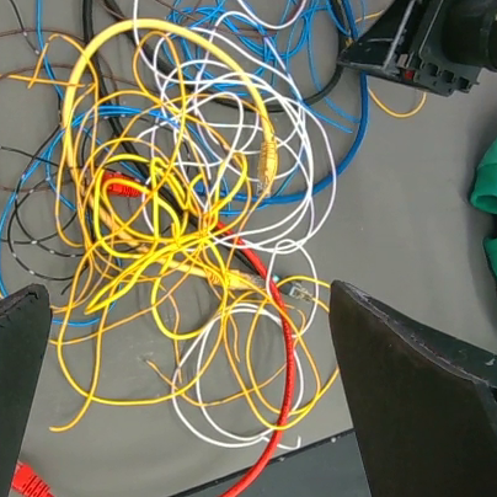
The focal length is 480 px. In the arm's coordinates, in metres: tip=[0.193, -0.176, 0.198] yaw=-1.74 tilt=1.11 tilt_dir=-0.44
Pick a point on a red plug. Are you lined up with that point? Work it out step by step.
Red plug: at (26, 482)
Spot straight below the gripper: (59, 304)
Offset right in the picture ≈ -0.018 m
Offset up in the picture ≈ -0.102 m
Picture right, in the arm's axes = (cos(yaw), sin(yaw)) = (cos(-1.74), sin(-1.74)) = (-0.168, -0.986)
Picture up, in the arm's axes = (-sin(yaw), cos(yaw)) = (0.986, -0.168)
Move = offset right × picture right + offset up × picture up = -0.018 × (-0.168, -0.986) + (-0.102) × (0.986, -0.168) = (-0.098, 0.035) m
Goal = tip + move = (0.193, -0.176) + (-0.098, 0.035) = (0.095, -0.141) m
Distance to move = √((-0.098)² + 0.035²) = 0.104 m
Lined up (within 0.02 m)? 0.104 ≥ 0.02, so no
